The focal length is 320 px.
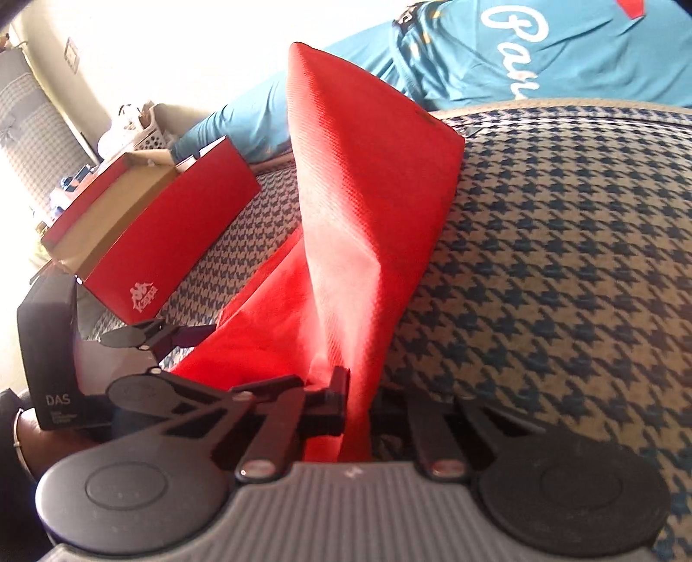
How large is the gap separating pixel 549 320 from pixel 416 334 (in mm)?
82

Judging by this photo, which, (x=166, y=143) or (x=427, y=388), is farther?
(x=166, y=143)

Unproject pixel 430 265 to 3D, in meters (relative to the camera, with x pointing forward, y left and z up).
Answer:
(0.227, -0.054, 0.024)

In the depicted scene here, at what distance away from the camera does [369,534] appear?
0.129 feet

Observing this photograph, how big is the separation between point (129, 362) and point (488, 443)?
0.708 feet

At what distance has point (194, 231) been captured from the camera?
444mm

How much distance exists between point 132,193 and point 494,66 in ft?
2.402

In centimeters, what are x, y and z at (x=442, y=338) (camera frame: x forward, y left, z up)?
(18.6, -5.2, -2.4)

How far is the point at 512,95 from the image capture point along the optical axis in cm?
31.4

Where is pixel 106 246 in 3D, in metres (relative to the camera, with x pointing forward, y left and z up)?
(0.499, 0.502, 0.105)

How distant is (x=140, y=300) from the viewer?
38.3cm

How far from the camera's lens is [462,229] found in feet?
0.775

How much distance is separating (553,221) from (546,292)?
0.220 feet

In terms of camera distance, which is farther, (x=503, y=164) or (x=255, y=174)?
(x=255, y=174)

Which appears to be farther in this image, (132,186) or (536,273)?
(132,186)

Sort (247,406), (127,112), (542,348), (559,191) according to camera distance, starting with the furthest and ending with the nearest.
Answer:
(127,112)
(559,191)
(542,348)
(247,406)

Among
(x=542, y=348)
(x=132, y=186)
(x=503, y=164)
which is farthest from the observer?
(x=132, y=186)

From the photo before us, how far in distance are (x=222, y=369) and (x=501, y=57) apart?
0.459 meters

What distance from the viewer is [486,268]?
0.203m

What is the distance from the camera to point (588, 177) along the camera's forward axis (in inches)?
8.03

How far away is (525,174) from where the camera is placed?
243 millimetres

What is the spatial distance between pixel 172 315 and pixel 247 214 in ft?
0.647

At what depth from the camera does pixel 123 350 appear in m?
0.188
